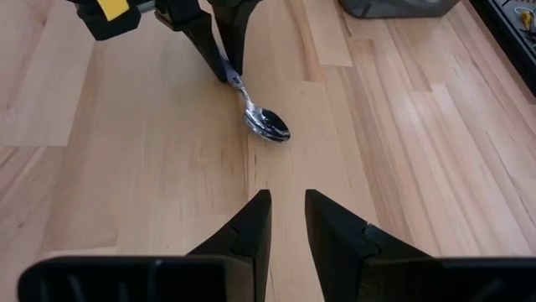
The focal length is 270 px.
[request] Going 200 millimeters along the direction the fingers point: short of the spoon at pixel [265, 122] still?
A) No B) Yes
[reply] A
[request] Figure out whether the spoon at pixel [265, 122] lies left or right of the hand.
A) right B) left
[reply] B
